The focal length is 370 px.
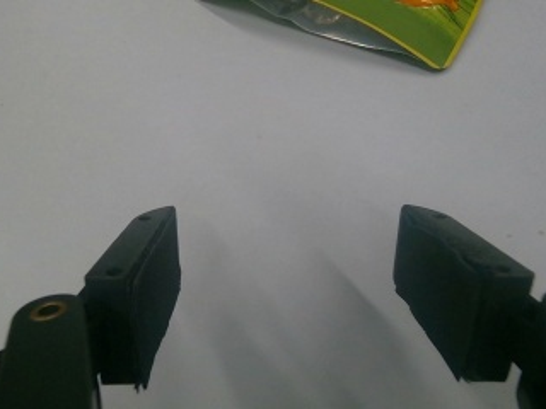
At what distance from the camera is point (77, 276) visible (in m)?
0.13

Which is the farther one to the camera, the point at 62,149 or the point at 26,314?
the point at 62,149

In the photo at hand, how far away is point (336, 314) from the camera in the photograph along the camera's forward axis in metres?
0.12

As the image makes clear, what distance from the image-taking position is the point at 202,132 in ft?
0.53

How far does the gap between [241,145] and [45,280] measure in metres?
0.09

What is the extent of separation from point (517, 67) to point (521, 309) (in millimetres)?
153

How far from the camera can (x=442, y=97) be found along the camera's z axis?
0.17m

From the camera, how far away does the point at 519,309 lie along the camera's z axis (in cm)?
6.7

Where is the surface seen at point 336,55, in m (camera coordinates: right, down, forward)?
(0.031, -0.074, 0.185)

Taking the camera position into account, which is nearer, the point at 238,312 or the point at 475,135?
the point at 238,312

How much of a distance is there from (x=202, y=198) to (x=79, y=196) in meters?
0.05

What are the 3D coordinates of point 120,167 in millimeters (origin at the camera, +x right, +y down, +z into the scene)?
(-64, -15, 152)

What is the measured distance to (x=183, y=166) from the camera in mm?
152

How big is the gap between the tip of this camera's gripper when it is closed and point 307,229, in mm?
25

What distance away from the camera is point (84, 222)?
0.14 m

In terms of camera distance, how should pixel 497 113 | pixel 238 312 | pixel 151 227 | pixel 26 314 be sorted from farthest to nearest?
pixel 497 113, pixel 238 312, pixel 151 227, pixel 26 314

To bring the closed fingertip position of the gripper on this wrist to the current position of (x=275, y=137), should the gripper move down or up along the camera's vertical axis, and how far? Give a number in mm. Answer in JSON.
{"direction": "up", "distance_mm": 35}

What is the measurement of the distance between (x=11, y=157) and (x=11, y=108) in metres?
0.03

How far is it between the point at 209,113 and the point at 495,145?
0.396ft

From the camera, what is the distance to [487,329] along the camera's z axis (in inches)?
2.70

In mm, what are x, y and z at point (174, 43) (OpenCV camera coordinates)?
(-52, -86, 194)

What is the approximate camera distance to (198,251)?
132mm

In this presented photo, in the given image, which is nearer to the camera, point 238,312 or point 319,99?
point 238,312

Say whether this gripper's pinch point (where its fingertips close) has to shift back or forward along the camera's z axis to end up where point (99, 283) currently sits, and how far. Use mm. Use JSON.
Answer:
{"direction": "back", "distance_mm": 48}

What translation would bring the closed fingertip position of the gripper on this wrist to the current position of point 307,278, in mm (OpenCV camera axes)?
(8, 19, 13)

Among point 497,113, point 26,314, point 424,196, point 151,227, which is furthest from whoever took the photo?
point 497,113

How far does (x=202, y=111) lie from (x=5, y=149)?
0.09 meters
